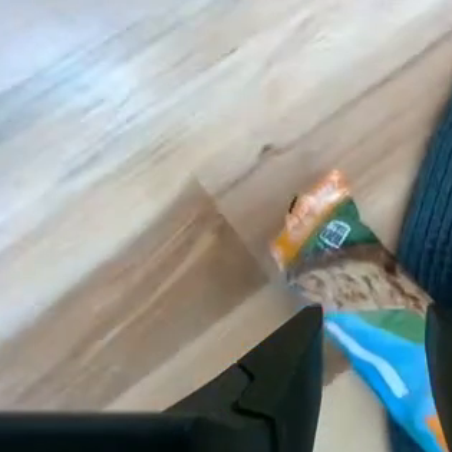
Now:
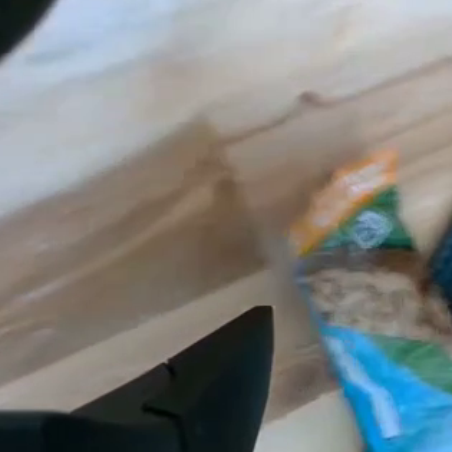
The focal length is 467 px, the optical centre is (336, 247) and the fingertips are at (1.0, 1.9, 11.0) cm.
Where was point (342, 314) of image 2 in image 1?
[329, 302]
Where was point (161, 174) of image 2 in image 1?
[173, 231]
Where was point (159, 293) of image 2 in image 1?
[193, 321]
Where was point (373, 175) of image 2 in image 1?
[330, 194]
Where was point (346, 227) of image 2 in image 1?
[318, 236]
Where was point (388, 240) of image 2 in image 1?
[353, 238]
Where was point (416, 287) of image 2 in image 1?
[383, 270]
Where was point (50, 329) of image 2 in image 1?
[117, 366]
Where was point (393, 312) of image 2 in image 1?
[368, 291]
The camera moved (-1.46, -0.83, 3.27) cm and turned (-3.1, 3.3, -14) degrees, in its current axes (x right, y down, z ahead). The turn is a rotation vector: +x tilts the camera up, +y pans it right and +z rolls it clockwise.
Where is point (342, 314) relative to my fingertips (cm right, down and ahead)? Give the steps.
Match in image 1: (329, 302)
Lens distortion: small
Without the rotation = (329, 302) rotated by (3.1, -3.3, 14) degrees = (292, 270)
Parallax in x = 292 − 342 = -50 px
Pixels from centre = 292 − 336 = -44 px
Depth = (focal length × move right − pixels from centre × move ahead) ÷ parallax = (467 × (-1.46) − (-44) × 3.27) ÷ (-50) = (-681.82 − (-143.88)) ÷ (-50) = -537.94 ÷ (-50) = 10.8 cm
Right of the camera = (x − centre x) × depth ÷ focal length = (342 − 336) × 10.8 ÷ 467 = 0.1 cm
Down from the camera = (y − centre y) × depth ÷ focal length = (314 − 247) × 10.8 ÷ 467 = 1.5 cm
From the fingertips = (right, down, depth) − fingertips = (0.1, 1.5, 10.8) − (1.0, 1.9, 11.0) = (-0.9, -0.4, -0.2) cm
Is that point where the fingertips would close? yes
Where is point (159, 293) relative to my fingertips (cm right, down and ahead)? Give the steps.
Match in image 1: (193, 321)
Lens distortion: small
Without the rotation = (193, 321) rotated by (3.1, -3.3, 14) degrees = (153, 256)
Parallax in y = 256 − 293 = -37 px
Pixels from centre = 256 − 247 = 9 px
Depth = (focal length × move down − pixels from centre × move ahead) ÷ parallax = (467 × (-0.83) − 9 × 3.27) ÷ (-37) = (-387.61 − 29.43) ÷ (-37) = -417.04 ÷ (-37) = 11.3 cm
Right of the camera = (x − centre x) × depth ÷ focal length = (159 − 336) × 11.3 ÷ 467 = -4.3 cm
Down from the camera = (y − centre y) × depth ÷ focal length = (293 − 247) × 11.3 ÷ 467 = 1.1 cm
From the fingertips = (right, down, depth) − fingertips = (-4.3, 1.1, 11.3) − (1.0, 1.9, 11.0) = (-5.3, -0.8, 0.3) cm
Is that point where the fingertips would close? no
